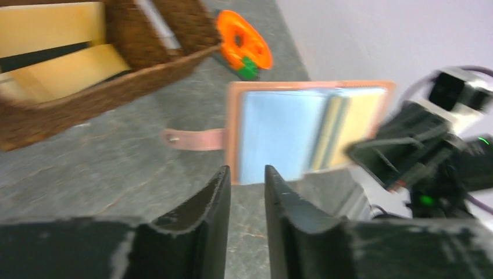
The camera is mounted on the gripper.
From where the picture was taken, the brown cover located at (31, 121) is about 174 millimeters away.
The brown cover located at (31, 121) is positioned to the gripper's left.
